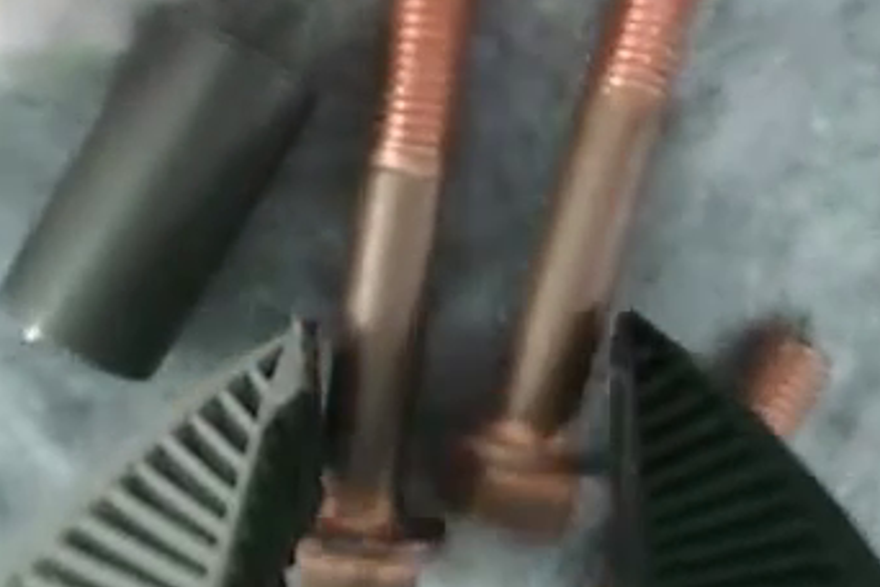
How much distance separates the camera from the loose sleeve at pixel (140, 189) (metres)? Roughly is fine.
Roughly 0.11 metres.
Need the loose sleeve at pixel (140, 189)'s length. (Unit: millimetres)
Around 34 millimetres, longest side.
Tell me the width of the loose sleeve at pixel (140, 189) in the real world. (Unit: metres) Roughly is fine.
Somewhere near 0.02 metres.
